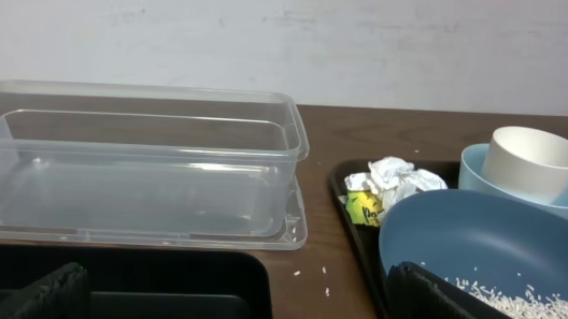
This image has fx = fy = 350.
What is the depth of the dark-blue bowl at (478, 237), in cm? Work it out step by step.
Actual span ≈ 7.8 cm
Edge pixels: (476, 280), (493, 197)
Span in pixels = √((493 − 476)² + (280 − 197)²) = 85 px
Depth = focal length × actual span / span in pixels = 350 × 7.8 / 85 = 32.1 cm
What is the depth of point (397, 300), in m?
0.092
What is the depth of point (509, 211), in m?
0.313
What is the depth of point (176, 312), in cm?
26.2
